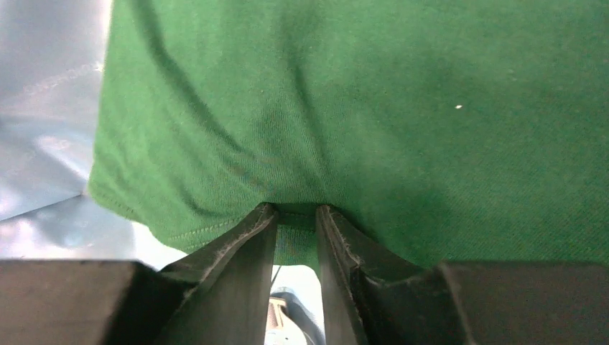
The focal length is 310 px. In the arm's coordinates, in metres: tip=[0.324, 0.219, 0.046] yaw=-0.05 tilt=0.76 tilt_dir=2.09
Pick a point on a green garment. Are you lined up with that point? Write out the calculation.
Green garment: at (360, 94)
Spot straight below the gripper: (295, 210)
Offset right in the picture ≈ 0.035 m
Offset up in the picture ≈ 0.054 m
Picture right, in the arm's axes = (cos(yaw), sin(yaw)) = (cos(-0.05), sin(-0.05)) = (0.999, -0.050)
Picture up, in the arm's axes = (-sin(yaw), cos(yaw)) = (0.050, 0.999)
Move = offset right * picture right + offset up * picture up = 0.035 * (0.999, -0.050) + 0.054 * (0.050, 0.999) = (0.038, 0.052) m
New position = tip + move = (0.324, 0.219) + (0.038, 0.052) = (0.362, 0.271) m
Length of the move = sqrt(0.038^2 + 0.052^2) = 0.064 m
Lined up (within 0.02 m)? 0.064 >= 0.02, so no
